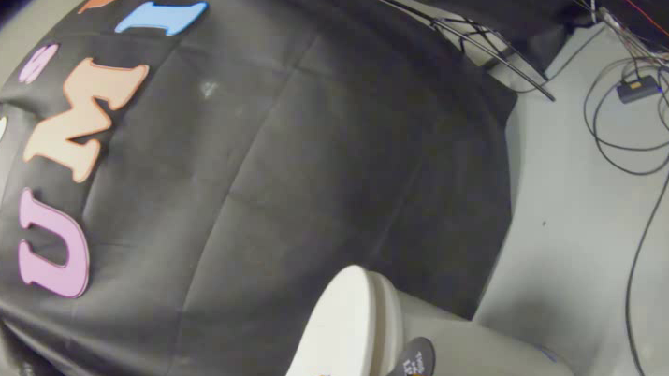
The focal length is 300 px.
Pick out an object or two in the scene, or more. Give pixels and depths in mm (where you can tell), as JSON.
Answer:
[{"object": "white bowl", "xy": [502, 374]}, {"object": "white toilet lid", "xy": [339, 337]}, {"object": "pale floor", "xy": [568, 220], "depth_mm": 426}, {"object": "small dark box", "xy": [638, 89]}]

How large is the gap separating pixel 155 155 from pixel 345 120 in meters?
0.412

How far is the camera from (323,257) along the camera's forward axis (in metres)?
0.561

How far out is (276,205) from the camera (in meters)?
0.565

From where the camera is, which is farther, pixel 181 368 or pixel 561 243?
pixel 181 368

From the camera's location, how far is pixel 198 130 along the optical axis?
1.896ft

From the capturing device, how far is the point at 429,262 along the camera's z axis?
57.1 cm

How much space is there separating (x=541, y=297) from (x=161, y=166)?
31.01 inches

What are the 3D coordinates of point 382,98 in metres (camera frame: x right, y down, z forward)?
(0.092, -0.217, 0.598)

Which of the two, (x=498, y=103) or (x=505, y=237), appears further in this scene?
(x=498, y=103)

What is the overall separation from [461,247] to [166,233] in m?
0.623

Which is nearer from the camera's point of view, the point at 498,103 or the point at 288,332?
the point at 288,332

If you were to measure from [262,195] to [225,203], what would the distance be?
0.076 metres

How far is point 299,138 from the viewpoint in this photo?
57.6 cm

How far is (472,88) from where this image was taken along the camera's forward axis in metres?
0.671

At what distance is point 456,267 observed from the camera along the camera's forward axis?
57.1cm

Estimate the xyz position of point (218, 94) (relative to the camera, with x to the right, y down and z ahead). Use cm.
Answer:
(-24.9, -23.8, 58.5)

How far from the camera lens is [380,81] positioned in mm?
602
